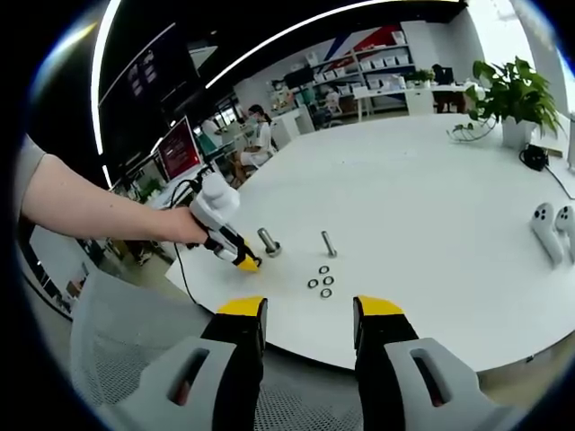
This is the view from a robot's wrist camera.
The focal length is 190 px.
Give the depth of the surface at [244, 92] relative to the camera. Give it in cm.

about 505.5 cm

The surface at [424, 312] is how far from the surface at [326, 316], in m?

about 0.145 m

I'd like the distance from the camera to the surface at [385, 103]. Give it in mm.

about 4085 mm

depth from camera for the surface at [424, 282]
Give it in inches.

about 9.1 in

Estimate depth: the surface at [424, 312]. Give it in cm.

about 19.6 cm

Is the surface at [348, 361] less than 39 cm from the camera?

yes

